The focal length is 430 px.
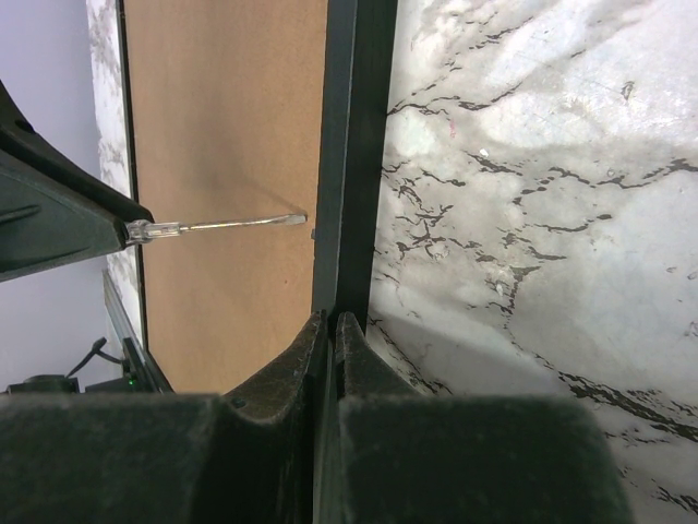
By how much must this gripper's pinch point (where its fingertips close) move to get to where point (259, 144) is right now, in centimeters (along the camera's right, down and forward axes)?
(-3.5, -7.2, 3.8)

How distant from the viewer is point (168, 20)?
26.9cm

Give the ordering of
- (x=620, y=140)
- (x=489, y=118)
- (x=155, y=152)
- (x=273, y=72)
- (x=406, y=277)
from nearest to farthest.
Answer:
(x=620, y=140)
(x=489, y=118)
(x=406, y=277)
(x=273, y=72)
(x=155, y=152)

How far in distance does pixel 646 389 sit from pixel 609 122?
0.055 meters

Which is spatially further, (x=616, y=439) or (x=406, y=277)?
(x=406, y=277)

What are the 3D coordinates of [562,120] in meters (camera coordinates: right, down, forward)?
(0.046, -0.032, 0.093)

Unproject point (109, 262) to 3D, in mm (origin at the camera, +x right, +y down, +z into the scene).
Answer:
(-393, -4, 687)

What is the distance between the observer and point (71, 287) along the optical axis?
2.384 ft

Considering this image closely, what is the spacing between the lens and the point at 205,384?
30.0 centimetres

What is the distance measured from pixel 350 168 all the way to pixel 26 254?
140 mm

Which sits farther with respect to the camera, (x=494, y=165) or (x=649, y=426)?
(x=494, y=165)

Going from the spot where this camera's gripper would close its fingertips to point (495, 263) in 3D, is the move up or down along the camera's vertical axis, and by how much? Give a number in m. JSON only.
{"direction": "up", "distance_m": 0.020}

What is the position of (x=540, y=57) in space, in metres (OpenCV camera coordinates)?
(0.042, -0.046, 0.095)

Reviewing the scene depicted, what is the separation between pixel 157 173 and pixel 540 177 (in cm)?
30.6

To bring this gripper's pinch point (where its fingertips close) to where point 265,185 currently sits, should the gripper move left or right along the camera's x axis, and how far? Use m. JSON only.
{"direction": "left", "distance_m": 0.032}

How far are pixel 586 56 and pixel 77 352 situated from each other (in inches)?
35.69

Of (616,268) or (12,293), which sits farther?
(12,293)

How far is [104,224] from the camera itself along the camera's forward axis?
0.540 ft

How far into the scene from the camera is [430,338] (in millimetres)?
133

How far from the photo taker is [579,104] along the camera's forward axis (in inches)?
3.52

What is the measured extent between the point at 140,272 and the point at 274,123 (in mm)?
311

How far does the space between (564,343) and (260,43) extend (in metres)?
0.160

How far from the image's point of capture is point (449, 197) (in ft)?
0.394

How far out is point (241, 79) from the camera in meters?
0.193

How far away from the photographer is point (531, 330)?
105mm

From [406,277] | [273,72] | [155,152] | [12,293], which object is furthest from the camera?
[12,293]

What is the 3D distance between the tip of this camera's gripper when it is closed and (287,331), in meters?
0.048
